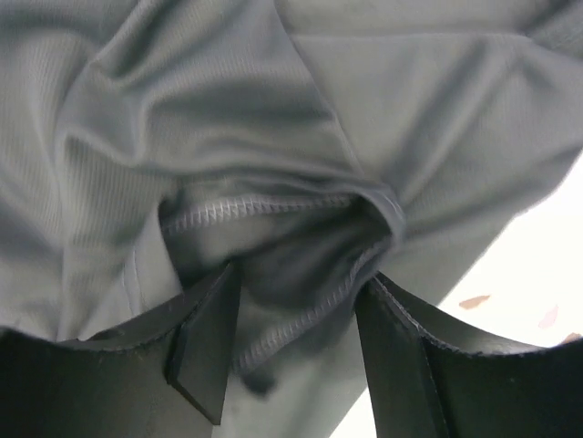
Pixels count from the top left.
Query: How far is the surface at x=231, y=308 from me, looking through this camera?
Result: ~127 millimeters
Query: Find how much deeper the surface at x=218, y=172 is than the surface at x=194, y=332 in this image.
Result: ~35 millimeters
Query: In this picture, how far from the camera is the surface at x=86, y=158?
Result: ~111 millimeters
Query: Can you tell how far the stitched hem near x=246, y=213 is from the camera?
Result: ~121 millimeters
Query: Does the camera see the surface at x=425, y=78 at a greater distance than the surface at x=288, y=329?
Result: No
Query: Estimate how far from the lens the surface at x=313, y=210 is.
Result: ~127 millimeters
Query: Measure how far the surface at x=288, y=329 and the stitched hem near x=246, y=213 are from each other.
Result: ~50 millimeters
